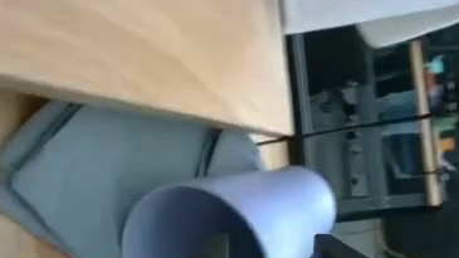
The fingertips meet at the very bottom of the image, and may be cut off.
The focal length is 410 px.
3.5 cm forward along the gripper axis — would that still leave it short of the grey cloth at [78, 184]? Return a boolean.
true

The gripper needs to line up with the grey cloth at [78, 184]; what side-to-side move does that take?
left by 7.9 cm

